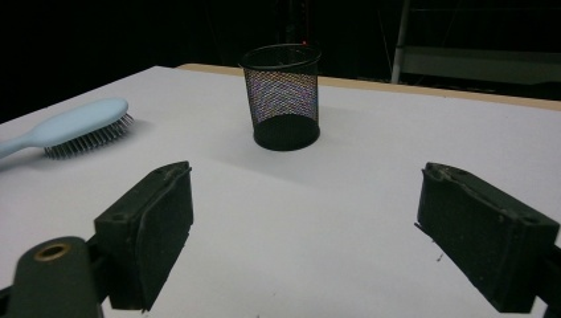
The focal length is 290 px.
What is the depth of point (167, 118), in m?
0.43
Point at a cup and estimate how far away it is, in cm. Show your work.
Location: (277, 131)
Edge pixels: (280, 44), (280, 150)
Size in the image = 150 − 44 = 106 px
Actual size ≈ 12.8 cm
Distance from the camera = focal length × actual size ÷ size in the image = 290 × 12.8 ÷ 106 = 35.0 cm
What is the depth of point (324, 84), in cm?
54.6
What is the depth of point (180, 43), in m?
1.54
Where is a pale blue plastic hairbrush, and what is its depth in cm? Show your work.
Location: (86, 127)
Edge pixels: (58, 115), (73, 155)
Size in the image = √((73 − 58)² + (155 − 115)²) = 43 px
Actual size ≈ 5.5 cm
Distance from the camera = focal length × actual size ÷ size in the image = 290 × 5.5 ÷ 43 = 37.1 cm
